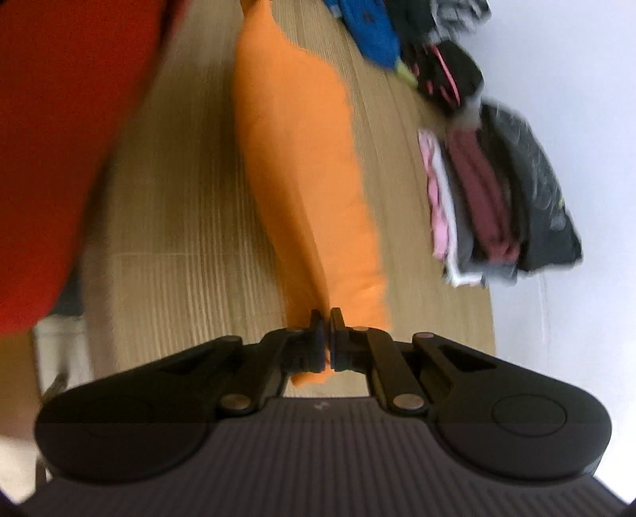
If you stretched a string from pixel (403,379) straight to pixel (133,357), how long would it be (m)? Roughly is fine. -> It comes to 0.22 m.
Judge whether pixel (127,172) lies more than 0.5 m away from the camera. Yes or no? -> No
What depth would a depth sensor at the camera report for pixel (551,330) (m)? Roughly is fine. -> Looks like 0.59 m.
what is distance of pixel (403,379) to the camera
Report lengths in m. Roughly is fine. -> 0.07 m.
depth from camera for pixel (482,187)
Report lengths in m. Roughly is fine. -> Maybe 0.47 m.
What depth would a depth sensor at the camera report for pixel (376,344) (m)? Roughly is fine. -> 0.09 m from the camera.
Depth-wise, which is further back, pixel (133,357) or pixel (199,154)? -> Pixel (199,154) is further away.
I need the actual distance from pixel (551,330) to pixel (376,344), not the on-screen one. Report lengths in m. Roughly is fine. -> Best guess: 0.77 m.
